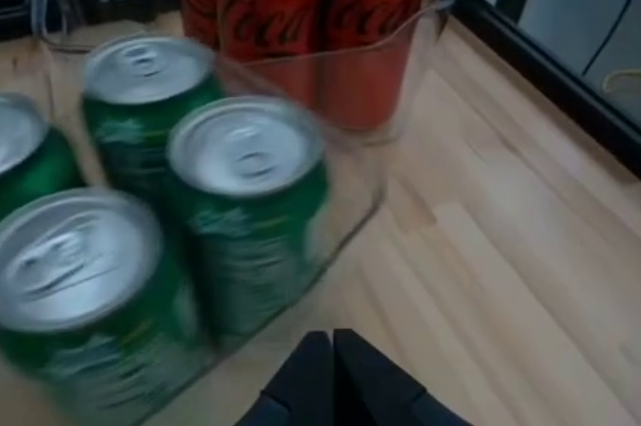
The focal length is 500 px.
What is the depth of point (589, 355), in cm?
26.8
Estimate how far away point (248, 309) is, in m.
0.208
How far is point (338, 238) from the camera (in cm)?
31.8
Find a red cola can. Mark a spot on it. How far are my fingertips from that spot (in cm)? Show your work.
Where the fingertips would meet: at (319, 348), depth ~ 10.9 cm
Red cola can: at (268, 15), depth ~ 27.4 cm
Forward = object depth - fingertip depth = 27.4 - 10.9 = 16.5 cm
Right of the fingertips ~ -1.2 cm
Down from the fingertips ~ -15.6 cm
Straight-line distance = sqrt(forward**2 + right**2 + down**2) = sqrt(16.5**2 + (-1.2)**2 + (-15.6)**2) = 22.7 cm
